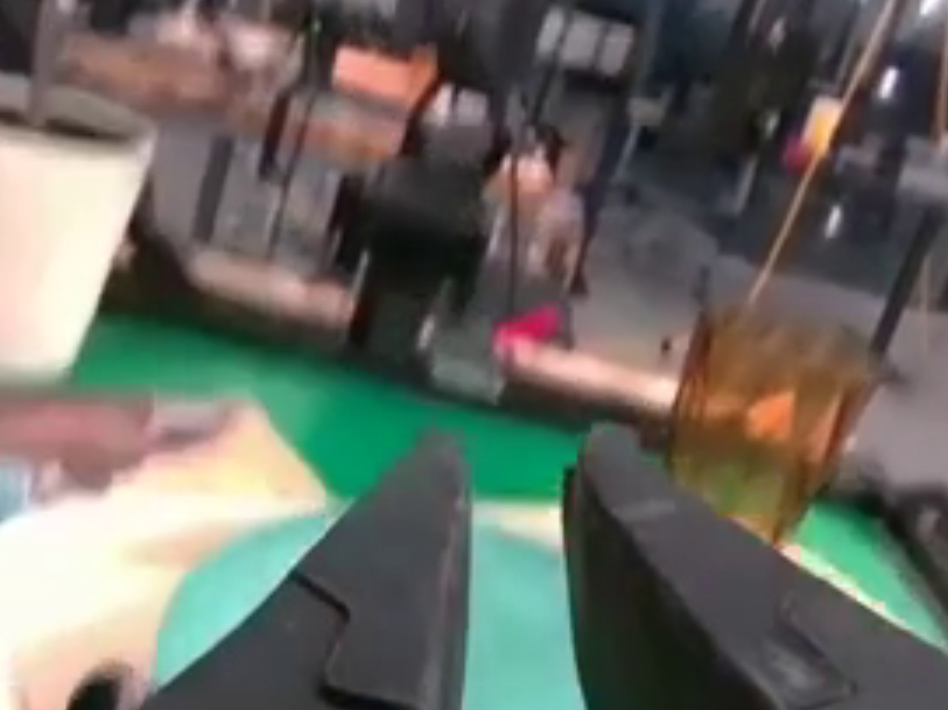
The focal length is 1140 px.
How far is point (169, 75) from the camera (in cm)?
173.7
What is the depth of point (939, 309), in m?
4.648
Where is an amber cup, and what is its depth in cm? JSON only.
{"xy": [781, 375], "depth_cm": 50.6}
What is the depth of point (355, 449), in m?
0.697
